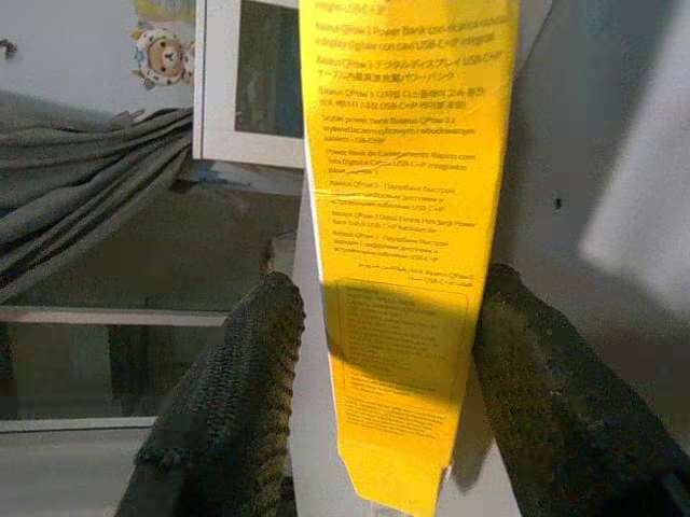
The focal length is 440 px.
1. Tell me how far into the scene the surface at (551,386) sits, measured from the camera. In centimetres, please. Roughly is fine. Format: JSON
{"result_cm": 6}
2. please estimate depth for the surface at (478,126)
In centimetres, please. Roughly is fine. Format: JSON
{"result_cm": 7}
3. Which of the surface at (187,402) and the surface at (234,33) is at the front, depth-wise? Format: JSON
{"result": "surface at (187,402)"}
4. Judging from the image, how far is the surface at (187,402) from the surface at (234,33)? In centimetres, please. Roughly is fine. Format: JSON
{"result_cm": 94}
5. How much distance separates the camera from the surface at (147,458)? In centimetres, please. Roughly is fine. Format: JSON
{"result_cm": 6}
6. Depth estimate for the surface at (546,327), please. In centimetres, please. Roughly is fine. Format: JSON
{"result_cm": 7}
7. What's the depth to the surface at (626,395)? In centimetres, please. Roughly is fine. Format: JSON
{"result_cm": 6}
